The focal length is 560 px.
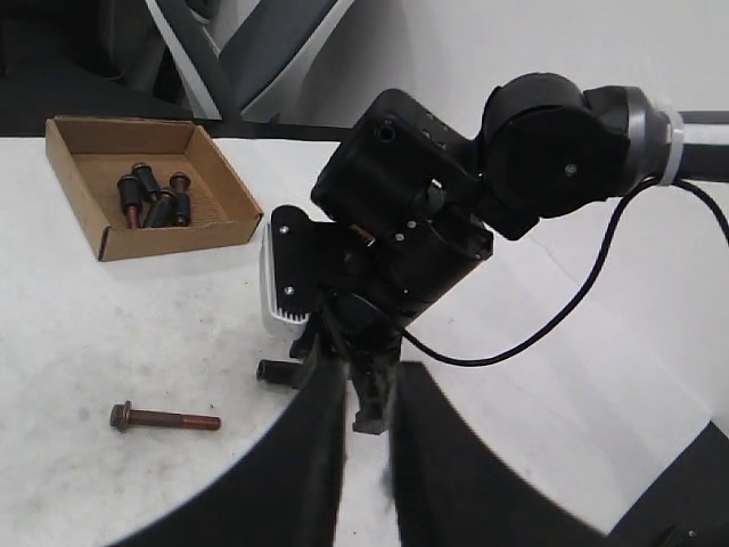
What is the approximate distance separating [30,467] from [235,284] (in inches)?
8.95

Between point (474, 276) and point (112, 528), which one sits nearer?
point (112, 528)

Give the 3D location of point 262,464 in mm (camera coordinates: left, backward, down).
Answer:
(14, -76, 29)

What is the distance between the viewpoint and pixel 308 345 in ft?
1.354

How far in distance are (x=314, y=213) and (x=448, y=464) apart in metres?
0.610

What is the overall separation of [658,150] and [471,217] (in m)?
0.103

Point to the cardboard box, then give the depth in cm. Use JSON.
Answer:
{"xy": [172, 237], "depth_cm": 50.9}

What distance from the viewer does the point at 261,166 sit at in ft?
2.302

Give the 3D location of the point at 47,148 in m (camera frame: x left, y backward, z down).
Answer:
(0.303, -0.540, -0.095)

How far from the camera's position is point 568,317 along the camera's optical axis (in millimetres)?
761

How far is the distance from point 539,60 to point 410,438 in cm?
83.3

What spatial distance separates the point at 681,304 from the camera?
2.432ft

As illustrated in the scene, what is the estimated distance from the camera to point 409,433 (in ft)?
0.302

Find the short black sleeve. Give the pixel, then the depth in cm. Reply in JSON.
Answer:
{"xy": [273, 372], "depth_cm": 45.9}

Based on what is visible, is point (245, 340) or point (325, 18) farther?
point (325, 18)

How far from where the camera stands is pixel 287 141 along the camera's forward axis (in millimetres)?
778

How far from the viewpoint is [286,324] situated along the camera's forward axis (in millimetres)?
303

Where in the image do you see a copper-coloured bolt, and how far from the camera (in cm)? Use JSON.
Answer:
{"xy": [165, 421], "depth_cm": 39.4}

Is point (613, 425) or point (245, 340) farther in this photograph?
point (613, 425)

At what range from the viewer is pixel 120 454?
1.224 ft
